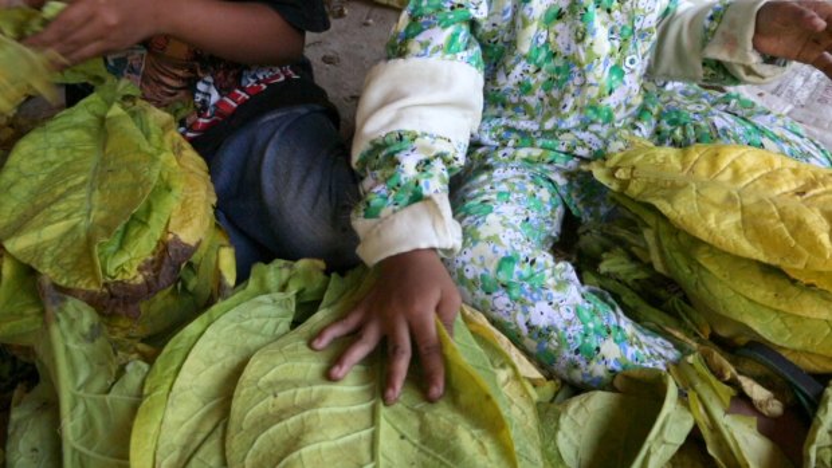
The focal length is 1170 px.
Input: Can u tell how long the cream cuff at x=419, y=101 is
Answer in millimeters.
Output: Somewhere around 109 mm.
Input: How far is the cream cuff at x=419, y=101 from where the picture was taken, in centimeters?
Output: That's 99.6 cm.
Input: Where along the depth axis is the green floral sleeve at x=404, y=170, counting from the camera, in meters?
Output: About 0.965 m from the camera.
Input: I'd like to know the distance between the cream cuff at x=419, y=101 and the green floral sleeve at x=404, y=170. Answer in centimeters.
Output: About 7.0 cm.
